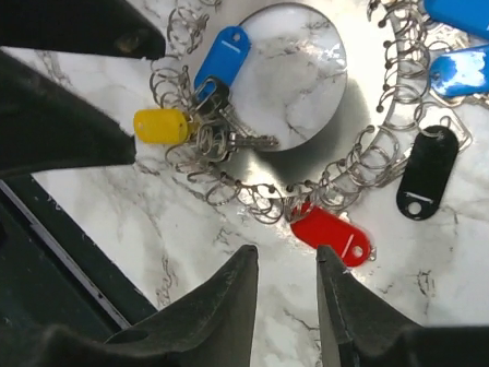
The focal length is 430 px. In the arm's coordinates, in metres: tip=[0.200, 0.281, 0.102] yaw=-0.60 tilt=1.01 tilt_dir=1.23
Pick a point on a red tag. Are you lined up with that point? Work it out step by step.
Red tag: at (332, 235)
Going straight down, the gripper lands at: (353, 248)
Gap right in the picture ≈ -0.011 m
Gap up in the picture ≈ 0.007 m
Picture right, in the arm's axes = (cos(yaw), sin(yaw)) = (cos(-0.60), sin(-0.60)) = (0.825, -0.565)
Picture up, in the arm's axes = (-sin(yaw), cos(yaw)) = (0.565, 0.825)
Move = gap right · picture right + gap up · picture up = -0.011 · (0.825, -0.565) + 0.007 · (0.565, 0.825) = (-0.005, 0.012) m
Target = tip + move = (0.200, 0.281) + (-0.005, 0.012) = (0.195, 0.293) m
Length of the move = √((-0.005)² + 0.012²) = 0.013 m
Lined up (within 0.02 m)? 0.013 < 0.02, so yes
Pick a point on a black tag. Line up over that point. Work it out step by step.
Black tag: at (426, 174)
Going straight down, the gripper lands at: (353, 248)
Gap right in the picture ≈ 0.039 m
Gap up in the picture ≈ 0.037 m
Picture right, in the arm's axes = (cos(yaw), sin(yaw)) = (cos(-0.60), sin(-0.60)) = (0.825, -0.565)
Picture up, in the arm's axes = (-sin(yaw), cos(yaw)) = (0.565, 0.825)
Move = gap right · picture right + gap up · picture up = 0.039 · (0.825, -0.565) + 0.037 · (0.565, 0.825) = (0.053, 0.008) m
Target = tip + move = (0.200, 0.281) + (0.053, 0.008) = (0.253, 0.289) m
Length of the move = √(0.053² + 0.008²) = 0.054 m
Lined up before the move (within 0.02 m)? 0.054 ≥ 0.02, so no
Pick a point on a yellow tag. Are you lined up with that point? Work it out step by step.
Yellow tag: at (160, 126)
Going straight down, the gripper lands at: (353, 248)
Gap right in the picture ≈ -0.116 m
Gap up in the picture ≈ 0.076 m
Picture right, in the arm's axes = (cos(yaw), sin(yaw)) = (cos(-0.60), sin(-0.60)) = (0.825, -0.565)
Picture up, in the arm's axes = (-sin(yaw), cos(yaw)) = (0.565, 0.825)
Move = gap right · picture right + gap up · picture up = -0.116 · (0.825, -0.565) + 0.076 · (0.565, 0.825) = (-0.053, 0.128) m
Target = tip + move = (0.200, 0.281) + (-0.053, 0.128) = (0.147, 0.409) m
Length of the move = √((-0.053)² + 0.128²) = 0.139 m
Lined up (within 0.02 m)? 0.139 ≥ 0.02, so no
